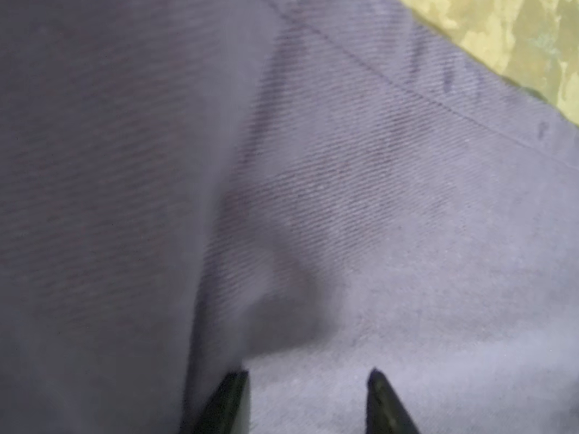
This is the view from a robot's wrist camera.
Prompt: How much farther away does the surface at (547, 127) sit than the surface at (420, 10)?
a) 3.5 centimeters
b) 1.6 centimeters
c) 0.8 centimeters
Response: a) 3.5 centimeters

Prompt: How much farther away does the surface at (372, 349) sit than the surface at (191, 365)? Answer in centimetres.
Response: 2.6 centimeters

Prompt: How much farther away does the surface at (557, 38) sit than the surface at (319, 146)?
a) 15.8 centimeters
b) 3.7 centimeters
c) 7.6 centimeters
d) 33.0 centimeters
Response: b) 3.7 centimeters

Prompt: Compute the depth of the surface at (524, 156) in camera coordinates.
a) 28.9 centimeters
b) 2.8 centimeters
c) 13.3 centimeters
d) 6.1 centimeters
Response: c) 13.3 centimeters

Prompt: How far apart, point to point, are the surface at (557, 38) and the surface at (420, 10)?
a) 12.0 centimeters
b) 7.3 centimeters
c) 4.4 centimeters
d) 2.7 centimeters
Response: b) 7.3 centimeters

